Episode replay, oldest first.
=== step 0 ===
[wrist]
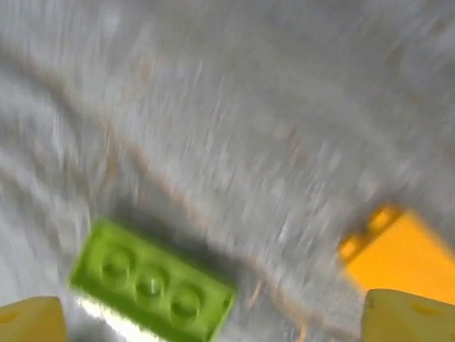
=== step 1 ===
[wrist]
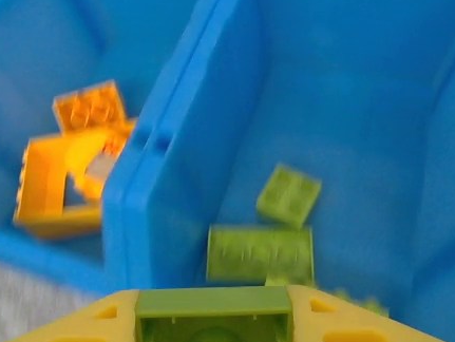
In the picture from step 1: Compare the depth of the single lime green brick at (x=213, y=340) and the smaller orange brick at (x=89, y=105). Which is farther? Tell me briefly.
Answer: Probably the smaller orange brick.
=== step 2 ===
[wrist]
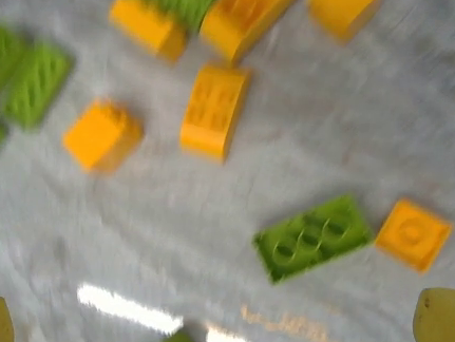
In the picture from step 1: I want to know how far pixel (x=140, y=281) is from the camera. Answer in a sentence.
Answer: Its depth is about 192 mm.
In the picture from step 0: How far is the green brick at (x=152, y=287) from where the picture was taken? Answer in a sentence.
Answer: The depth is 170 mm.
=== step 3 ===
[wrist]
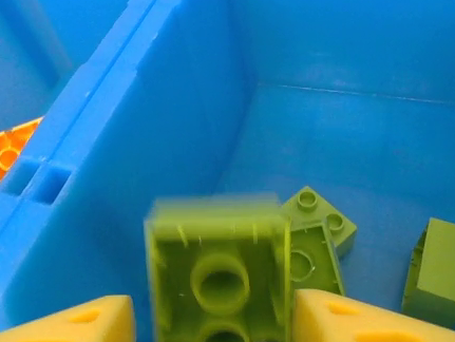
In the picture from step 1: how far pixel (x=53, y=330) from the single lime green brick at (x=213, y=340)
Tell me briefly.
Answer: approx 29 mm
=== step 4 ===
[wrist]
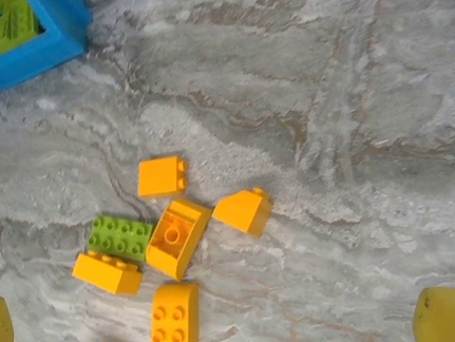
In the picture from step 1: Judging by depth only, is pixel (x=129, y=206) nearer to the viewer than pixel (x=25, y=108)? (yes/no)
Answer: Yes
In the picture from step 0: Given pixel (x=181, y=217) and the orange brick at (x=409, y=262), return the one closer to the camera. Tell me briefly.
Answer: The orange brick at (x=409, y=262), it seems.
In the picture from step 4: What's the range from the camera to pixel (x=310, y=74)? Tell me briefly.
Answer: Maybe 355 mm.
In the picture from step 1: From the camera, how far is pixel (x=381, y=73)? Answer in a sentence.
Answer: It's 314 mm away.
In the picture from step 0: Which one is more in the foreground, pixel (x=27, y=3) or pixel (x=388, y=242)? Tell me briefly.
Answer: Closer: pixel (x=388, y=242)
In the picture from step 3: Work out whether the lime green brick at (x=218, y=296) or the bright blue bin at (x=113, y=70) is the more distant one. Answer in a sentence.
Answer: The farther one is the bright blue bin.
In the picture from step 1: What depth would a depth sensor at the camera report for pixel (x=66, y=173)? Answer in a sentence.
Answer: The depth is 288 mm.
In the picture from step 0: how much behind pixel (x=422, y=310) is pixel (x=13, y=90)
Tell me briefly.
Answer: Around 98 mm deeper.
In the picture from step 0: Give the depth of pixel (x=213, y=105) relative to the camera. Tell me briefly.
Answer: Maybe 168 mm.
